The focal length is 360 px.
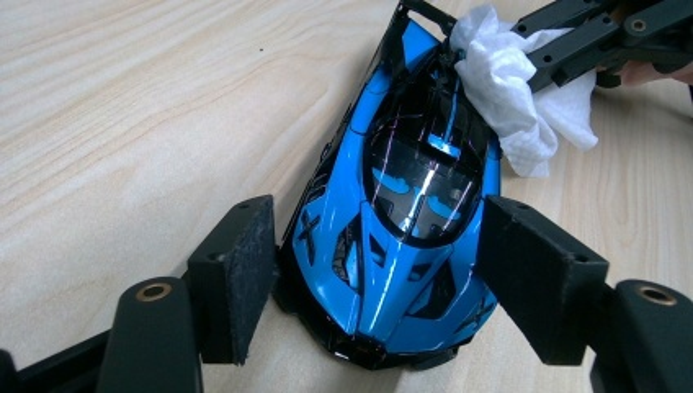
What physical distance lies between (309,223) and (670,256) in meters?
0.196

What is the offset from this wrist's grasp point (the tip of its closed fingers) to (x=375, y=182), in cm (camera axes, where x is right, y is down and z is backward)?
(-0.2, -1.1, 1.5)

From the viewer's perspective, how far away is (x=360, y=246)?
89 millimetres

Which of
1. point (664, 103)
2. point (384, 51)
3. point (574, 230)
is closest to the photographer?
point (384, 51)

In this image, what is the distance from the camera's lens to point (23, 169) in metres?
0.105

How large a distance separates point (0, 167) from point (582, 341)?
15.5 cm

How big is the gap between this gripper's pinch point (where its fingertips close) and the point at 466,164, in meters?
0.036

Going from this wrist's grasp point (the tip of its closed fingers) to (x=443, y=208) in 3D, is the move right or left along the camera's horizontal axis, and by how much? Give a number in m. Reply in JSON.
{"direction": "right", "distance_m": 0.018}

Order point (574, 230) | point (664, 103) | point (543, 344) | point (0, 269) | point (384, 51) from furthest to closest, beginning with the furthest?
point (664, 103)
point (574, 230)
point (384, 51)
point (0, 269)
point (543, 344)

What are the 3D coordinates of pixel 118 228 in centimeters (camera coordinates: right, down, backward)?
(-6.8, 0.9, -10.5)

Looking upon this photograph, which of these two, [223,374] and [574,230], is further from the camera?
[574,230]

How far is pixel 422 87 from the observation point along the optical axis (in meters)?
0.133

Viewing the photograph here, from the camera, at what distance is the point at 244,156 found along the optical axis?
13.1 centimetres

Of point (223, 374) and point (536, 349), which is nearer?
point (536, 349)

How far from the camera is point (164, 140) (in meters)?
0.125

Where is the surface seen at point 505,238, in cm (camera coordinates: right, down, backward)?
(3.7, 1.0, -8.2)

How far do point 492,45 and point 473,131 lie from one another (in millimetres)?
32

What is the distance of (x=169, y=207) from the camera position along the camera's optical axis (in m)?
0.113

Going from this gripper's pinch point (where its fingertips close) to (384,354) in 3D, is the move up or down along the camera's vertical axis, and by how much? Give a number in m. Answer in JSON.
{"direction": "down", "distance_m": 0.034}

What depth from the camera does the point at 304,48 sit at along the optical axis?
0.573 ft

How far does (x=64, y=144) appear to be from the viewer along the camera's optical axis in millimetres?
113

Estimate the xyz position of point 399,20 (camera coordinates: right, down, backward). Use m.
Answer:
(0.023, -0.075, -0.151)

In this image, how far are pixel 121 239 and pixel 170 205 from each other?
1.7cm

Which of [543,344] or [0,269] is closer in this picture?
[543,344]

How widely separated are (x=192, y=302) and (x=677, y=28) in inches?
7.50

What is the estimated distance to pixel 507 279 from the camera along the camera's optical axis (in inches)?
3.22
